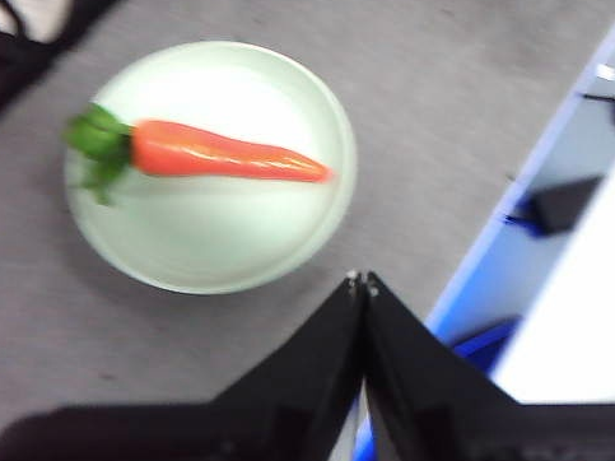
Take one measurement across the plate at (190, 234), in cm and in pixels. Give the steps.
True size ~ 19.4 cm
Edges: (210, 42), (210, 292)
Size in the image = 292 - 42 = 250 px
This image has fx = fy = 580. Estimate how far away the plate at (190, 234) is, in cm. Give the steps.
Distance from the camera = focal length * true size / size in the image = 580 * 19.4 / 250 = 45.0 cm
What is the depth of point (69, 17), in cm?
46.8
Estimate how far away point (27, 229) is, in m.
0.42
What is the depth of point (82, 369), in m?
0.38
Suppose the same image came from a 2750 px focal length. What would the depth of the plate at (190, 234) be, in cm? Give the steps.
Distance from the camera = focal length * true size / size in the image = 2750 * 19.4 / 250 = 213.4 cm
